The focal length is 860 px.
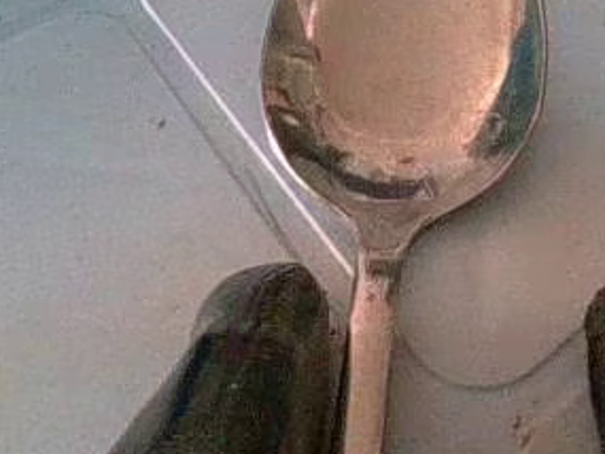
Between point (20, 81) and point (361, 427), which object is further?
point (20, 81)

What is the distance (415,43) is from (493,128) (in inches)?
0.67

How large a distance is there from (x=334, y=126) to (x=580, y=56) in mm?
47

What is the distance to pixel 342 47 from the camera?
126 mm

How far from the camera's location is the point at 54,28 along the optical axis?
153 mm

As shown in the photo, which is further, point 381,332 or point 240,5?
point 240,5

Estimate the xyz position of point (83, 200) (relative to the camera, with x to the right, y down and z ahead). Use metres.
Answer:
(-0.031, -0.004, 0.126)

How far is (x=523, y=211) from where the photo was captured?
0.118 meters

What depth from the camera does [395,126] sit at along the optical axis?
0.397ft

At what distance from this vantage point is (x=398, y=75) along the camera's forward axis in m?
0.125

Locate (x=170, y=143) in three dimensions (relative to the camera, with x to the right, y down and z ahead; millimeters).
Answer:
(-20, -13, 132)

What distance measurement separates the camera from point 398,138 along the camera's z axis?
11.9cm

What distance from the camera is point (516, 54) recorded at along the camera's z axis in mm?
124

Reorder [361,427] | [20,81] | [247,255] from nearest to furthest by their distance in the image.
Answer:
[361,427] < [247,255] < [20,81]

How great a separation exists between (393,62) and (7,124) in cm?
6.1

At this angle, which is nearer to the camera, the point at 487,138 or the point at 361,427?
the point at 361,427

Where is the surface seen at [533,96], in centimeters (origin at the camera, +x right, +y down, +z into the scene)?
(3.4, -1.9, 12.5)

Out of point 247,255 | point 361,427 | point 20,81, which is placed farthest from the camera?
point 20,81

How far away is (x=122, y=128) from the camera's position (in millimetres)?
135

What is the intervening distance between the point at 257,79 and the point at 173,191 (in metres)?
0.026

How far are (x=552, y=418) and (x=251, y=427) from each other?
4.2 centimetres

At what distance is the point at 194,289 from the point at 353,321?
0.072ft

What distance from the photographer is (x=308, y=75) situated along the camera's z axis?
0.410 feet
